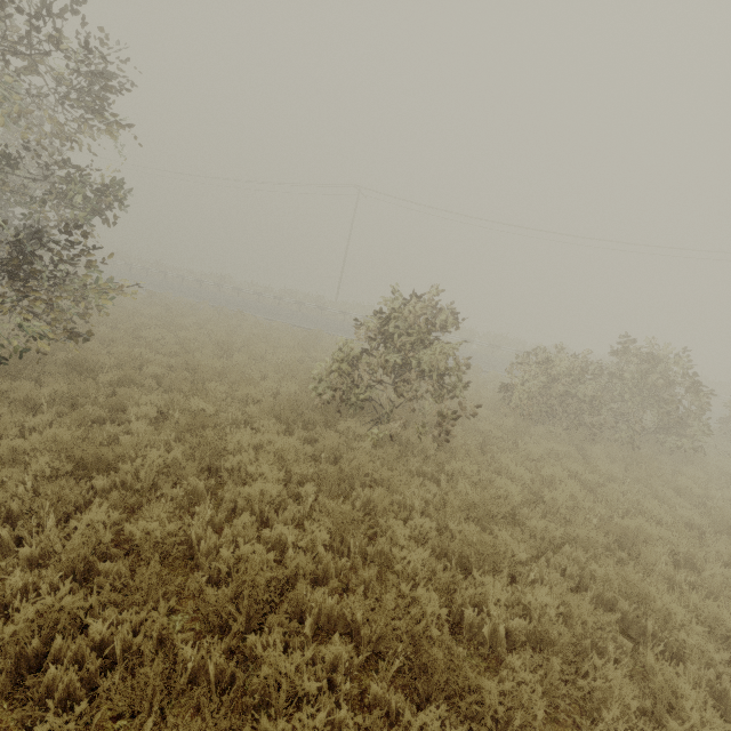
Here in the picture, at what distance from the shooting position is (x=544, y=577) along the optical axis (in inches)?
199

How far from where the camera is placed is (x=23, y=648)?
3074mm

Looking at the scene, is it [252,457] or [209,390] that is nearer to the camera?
[252,457]

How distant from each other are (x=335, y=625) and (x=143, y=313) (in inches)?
643

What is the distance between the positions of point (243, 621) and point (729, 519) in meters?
9.78

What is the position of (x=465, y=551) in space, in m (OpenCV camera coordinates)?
(1.41, 2.61, 5.14)

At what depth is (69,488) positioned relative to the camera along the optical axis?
4.89m

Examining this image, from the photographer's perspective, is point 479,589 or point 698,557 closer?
point 479,589

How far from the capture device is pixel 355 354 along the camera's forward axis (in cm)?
927

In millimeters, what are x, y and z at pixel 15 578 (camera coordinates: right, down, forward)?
(-3365, 2048, 3514)

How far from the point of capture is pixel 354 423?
8.33 meters

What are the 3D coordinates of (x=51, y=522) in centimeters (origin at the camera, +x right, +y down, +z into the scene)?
(-356, 178, 414)

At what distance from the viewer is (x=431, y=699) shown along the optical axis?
10.8 ft

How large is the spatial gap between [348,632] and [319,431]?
444cm

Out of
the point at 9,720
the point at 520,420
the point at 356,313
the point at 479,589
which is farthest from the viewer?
the point at 356,313

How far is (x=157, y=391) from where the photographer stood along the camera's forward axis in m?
8.72

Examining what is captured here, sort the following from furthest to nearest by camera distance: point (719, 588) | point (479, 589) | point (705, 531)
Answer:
1. point (705, 531)
2. point (719, 588)
3. point (479, 589)

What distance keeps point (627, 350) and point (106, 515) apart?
13978mm

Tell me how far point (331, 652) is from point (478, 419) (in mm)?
8928

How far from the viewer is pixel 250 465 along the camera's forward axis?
6094 mm

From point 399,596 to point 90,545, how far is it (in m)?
3.49

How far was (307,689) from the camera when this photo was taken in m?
2.90

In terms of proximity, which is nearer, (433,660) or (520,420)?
(433,660)
